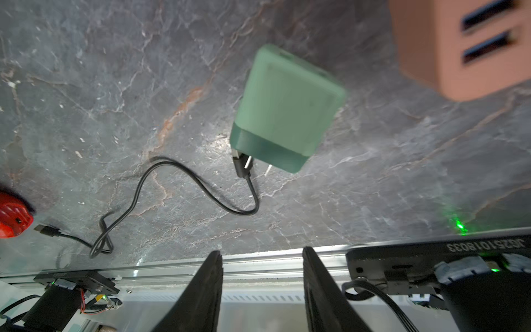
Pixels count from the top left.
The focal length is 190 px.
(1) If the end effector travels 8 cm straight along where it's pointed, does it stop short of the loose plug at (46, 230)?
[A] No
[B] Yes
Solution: B
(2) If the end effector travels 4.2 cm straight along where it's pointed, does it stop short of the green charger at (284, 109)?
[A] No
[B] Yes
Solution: A
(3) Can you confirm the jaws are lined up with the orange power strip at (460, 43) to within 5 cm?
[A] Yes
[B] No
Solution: B
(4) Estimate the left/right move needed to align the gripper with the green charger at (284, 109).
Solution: right 0.9 cm
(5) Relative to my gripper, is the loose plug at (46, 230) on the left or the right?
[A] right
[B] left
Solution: B
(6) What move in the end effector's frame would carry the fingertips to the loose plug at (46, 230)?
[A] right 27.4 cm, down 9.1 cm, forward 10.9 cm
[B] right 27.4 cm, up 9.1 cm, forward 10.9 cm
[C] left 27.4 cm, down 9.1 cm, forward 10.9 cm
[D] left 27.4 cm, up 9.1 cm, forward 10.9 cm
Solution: C
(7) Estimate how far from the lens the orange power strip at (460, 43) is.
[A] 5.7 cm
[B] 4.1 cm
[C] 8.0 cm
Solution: A
